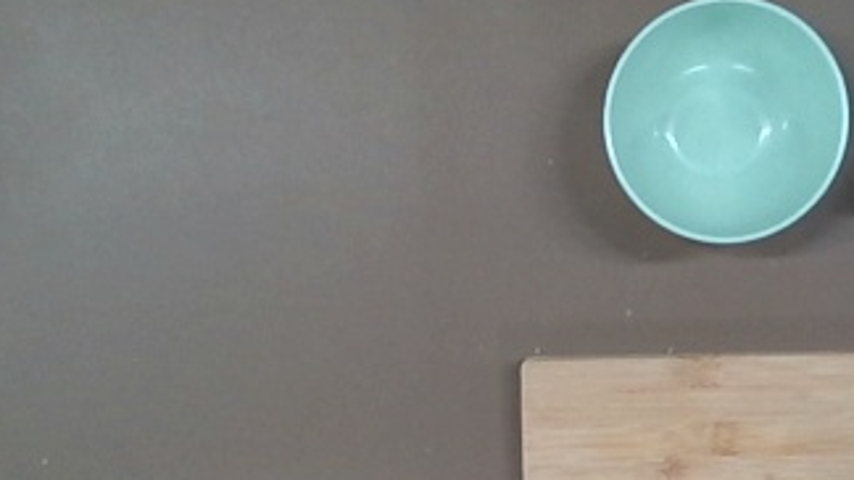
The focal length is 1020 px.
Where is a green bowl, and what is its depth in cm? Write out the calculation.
Pixel: (723, 104)
Edge pixels: (604, 118), (847, 118)
Apparent size = 847 - 604 = 243 px
Real size ≈ 12.0 cm
Depth = focal length * real size / apparent size = 1020 * 12.0 / 243 = 50.4 cm
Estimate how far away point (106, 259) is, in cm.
57.4
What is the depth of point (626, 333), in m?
0.566
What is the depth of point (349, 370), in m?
0.575
